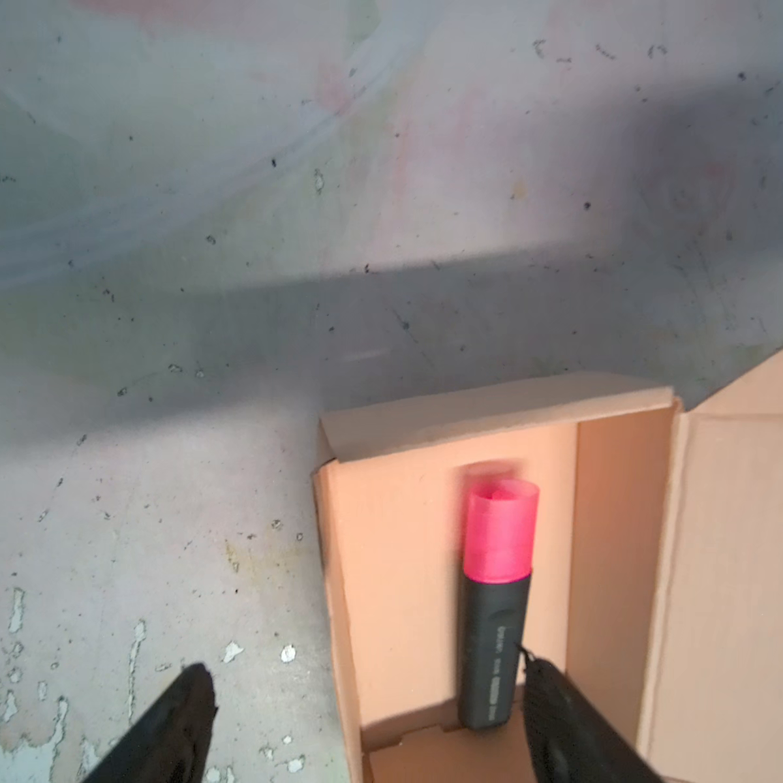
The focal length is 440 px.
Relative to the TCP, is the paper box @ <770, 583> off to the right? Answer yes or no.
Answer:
yes
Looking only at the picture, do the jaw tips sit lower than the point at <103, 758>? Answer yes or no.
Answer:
No.
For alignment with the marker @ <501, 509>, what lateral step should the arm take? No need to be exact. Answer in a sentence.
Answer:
The sideways correction needed to align the end effector with the marker @ <501, 509> is 5 cm right.
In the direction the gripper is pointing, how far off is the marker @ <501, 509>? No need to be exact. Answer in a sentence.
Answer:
Measured along the approach axis, the fingertips are short of the marker @ <501, 509> by 8 cm.
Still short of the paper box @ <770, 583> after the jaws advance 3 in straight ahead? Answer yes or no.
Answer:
no
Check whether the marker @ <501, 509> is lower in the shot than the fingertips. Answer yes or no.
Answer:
No.
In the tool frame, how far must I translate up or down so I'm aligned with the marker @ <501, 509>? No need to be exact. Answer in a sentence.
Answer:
The gripper's vertical error to the marker @ <501, 509>, expressed in its own frame, is 2 cm down.
